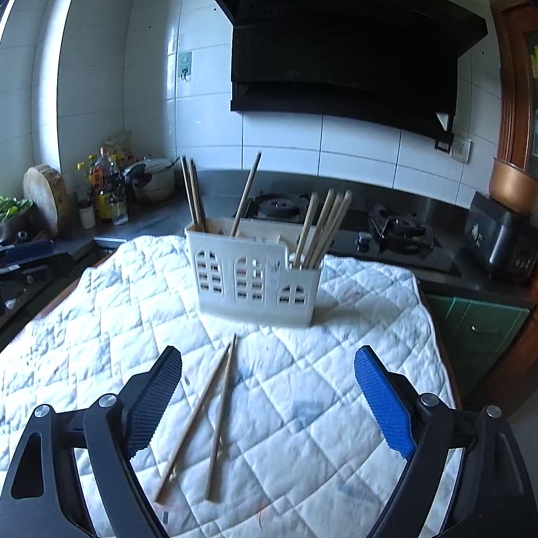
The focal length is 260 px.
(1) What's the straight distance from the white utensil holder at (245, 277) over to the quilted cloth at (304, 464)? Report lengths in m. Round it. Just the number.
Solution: 0.25
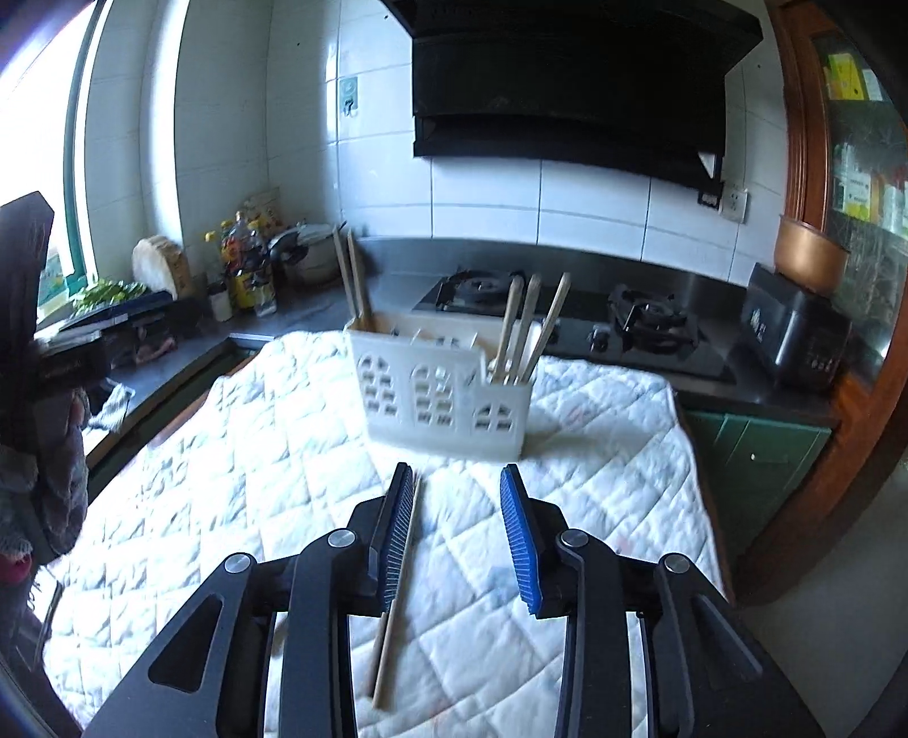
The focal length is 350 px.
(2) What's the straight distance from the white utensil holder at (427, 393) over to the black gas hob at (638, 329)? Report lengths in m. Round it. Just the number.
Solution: 0.59
